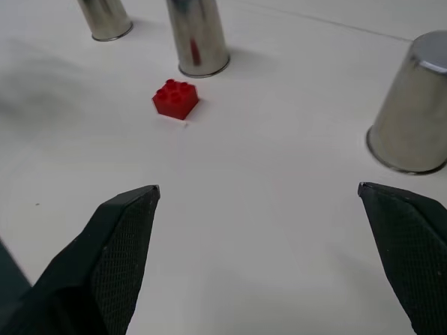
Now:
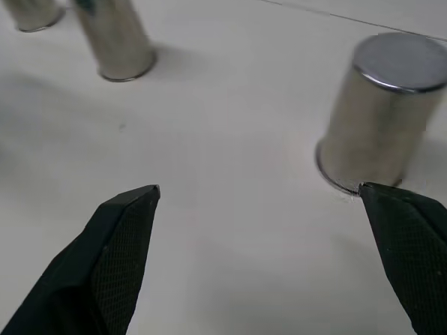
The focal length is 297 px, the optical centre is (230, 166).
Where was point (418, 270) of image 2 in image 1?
on the gripper
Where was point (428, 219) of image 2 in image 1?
on the gripper
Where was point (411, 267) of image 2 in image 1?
on the gripper
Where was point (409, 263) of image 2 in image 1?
on the gripper
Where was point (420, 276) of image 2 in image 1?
on the gripper
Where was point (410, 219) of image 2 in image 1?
on the gripper
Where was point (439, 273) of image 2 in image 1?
on the gripper
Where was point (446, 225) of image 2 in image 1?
on the gripper
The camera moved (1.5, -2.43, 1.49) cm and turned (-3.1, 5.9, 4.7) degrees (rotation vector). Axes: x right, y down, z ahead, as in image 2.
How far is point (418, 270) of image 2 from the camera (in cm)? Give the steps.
In image 1: it moves with the camera, so can't triangulate
Depth ≈ 7.1 cm
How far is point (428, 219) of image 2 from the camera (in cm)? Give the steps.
In image 1: it moves with the camera, so can't triangulate
Depth ≈ 7.0 cm
